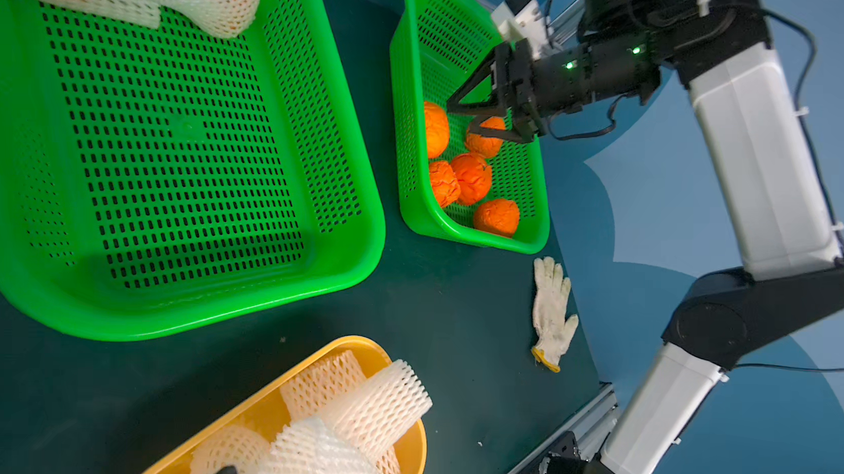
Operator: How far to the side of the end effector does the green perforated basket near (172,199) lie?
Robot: Roughly 21.6 cm to the left.
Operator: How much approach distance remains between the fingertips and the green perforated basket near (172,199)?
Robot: Looks like 24.1 cm.
